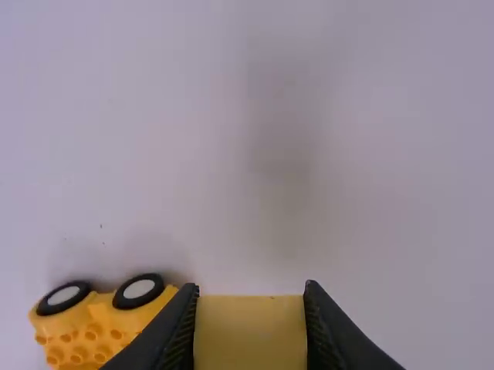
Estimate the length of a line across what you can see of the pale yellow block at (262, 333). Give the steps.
Physical size: about 3.0 cm
Endpoints: (194, 333), (305, 333)
Size in pixels = 305 - 194 = 111 px
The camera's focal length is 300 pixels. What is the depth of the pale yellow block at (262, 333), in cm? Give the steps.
Depth = focal length * physical size / size in pixels = 300 * 3.0 / 111 = 8.1 cm
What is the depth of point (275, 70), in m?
0.14
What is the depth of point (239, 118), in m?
0.15
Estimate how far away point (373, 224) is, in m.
0.15
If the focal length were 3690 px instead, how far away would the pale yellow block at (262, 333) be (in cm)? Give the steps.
Depth = focal length * physical size / size in pixels = 3690 * 3.0 / 111 = 99.7 cm
